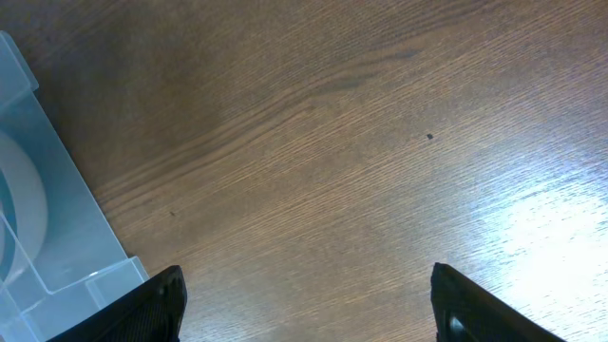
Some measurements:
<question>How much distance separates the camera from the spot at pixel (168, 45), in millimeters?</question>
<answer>295 mm.</answer>
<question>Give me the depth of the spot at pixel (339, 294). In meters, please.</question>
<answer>0.297 m.</answer>
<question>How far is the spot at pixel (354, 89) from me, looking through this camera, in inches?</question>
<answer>10.7 in.</answer>
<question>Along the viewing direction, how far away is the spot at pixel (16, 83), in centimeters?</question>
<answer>32.4 cm.</answer>
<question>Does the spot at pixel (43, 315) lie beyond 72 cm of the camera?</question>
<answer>No.</answer>
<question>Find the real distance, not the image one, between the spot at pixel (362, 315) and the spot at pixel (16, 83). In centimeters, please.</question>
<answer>43.1 cm.</answer>
